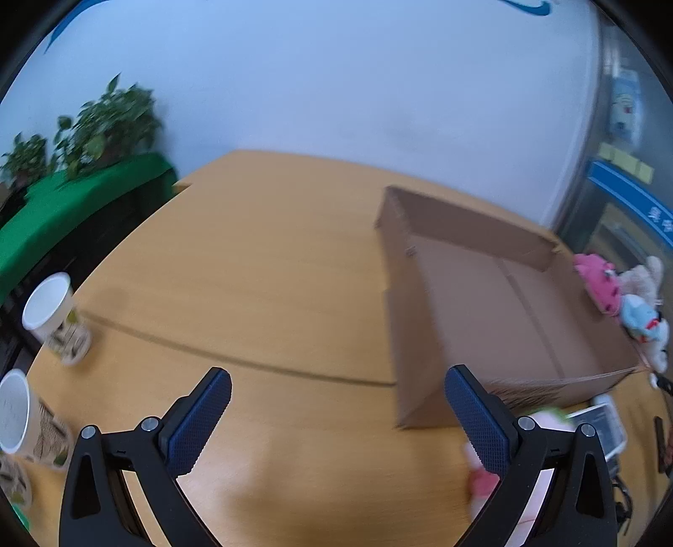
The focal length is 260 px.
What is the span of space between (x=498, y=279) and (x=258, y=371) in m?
0.40

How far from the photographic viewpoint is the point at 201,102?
2.422 feet

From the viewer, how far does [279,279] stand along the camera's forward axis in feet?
0.99

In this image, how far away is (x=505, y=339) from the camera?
28.2cm

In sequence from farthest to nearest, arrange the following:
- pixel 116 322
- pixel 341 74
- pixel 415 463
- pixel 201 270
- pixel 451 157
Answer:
1. pixel 451 157
2. pixel 341 74
3. pixel 201 270
4. pixel 116 322
5. pixel 415 463

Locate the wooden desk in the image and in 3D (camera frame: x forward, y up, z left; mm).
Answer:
(260,269), at (308, 26, 92)

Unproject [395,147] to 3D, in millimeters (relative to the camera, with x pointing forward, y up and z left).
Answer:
(787, 498, -206)

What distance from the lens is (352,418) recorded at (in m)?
0.19

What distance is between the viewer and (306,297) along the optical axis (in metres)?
0.28

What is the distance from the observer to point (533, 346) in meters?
0.28

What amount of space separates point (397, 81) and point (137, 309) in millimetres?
920

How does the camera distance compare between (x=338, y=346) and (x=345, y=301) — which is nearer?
(x=338, y=346)

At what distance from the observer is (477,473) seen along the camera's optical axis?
0.15 m

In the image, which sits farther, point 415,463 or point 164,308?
point 164,308

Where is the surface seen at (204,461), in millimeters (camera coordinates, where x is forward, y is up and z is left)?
(141, -124, 96)

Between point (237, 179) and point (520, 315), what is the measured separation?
0.64m

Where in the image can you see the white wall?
[336, 84]

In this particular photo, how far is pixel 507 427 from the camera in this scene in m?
0.06

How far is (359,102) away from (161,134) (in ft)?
2.73
